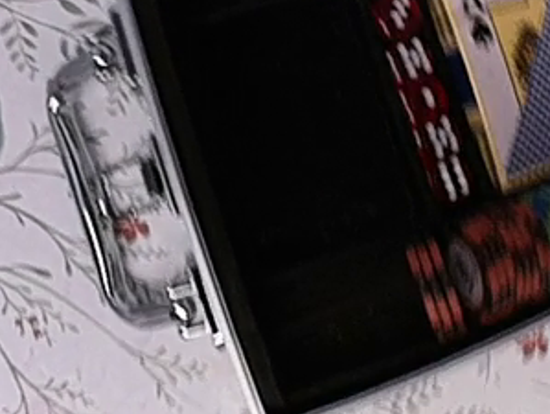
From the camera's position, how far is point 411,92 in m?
0.235

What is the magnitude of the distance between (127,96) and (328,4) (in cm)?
8.7

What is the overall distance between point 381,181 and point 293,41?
63mm

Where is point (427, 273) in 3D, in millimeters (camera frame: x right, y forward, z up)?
(53, 213, -23)

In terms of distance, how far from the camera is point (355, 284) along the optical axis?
0.228 meters

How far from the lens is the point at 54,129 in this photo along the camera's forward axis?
0.235 m

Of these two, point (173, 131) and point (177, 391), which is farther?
point (177, 391)

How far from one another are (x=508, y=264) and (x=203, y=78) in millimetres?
127

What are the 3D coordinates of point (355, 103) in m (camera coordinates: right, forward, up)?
(0.031, 0.239, 0.039)

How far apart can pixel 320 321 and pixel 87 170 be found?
0.345ft

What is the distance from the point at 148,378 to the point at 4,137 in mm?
112

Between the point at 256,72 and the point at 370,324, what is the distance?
0.102m

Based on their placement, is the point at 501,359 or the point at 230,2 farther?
the point at 501,359

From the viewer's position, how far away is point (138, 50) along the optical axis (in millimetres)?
207

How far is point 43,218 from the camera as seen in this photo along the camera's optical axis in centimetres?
23.5

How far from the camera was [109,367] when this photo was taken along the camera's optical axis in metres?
0.237

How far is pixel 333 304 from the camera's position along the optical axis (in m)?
0.225

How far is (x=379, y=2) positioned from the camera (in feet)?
0.769

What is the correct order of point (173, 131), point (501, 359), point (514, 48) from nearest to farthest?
1. point (173, 131)
2. point (514, 48)
3. point (501, 359)

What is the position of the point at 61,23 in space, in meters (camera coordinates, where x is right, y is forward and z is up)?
(-0.086, 0.236, 0.074)

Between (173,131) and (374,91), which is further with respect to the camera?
(374,91)

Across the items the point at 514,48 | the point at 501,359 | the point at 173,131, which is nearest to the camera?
the point at 173,131

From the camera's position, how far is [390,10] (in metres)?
0.234
